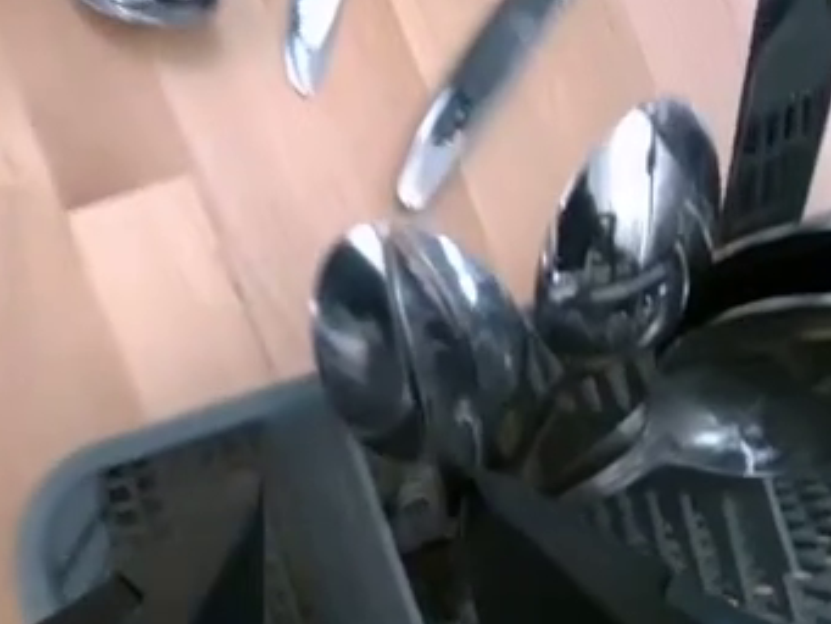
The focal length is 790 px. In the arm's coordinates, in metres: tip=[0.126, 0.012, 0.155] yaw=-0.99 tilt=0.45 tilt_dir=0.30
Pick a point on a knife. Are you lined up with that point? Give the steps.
Knife: at (491, 62)
Where the gripper would land: (269, 450)
Offset right in the picture ~ 0.084 m
Offset up in the picture ~ 0.146 m
Picture right, in the arm's axes = (cos(yaw), sin(yaw)) = (cos(-0.99), sin(-0.99)) = (0.549, -0.836)
Picture up, in the arm's axes = (-sin(yaw), cos(yaw)) = (0.836, 0.549)
Move = offset right * picture right + offset up * picture up = 0.084 * (0.549, -0.836) + 0.146 * (0.836, 0.549) = (0.168, 0.010) m
New position = tip + move = (0.126, 0.012) + (0.168, 0.010) = (0.294, 0.022) m
Distance to move = sqrt(0.168**2 + 0.010**2) = 0.168 m
Lined up (within 0.02 m)? 0.168 >= 0.02, so no
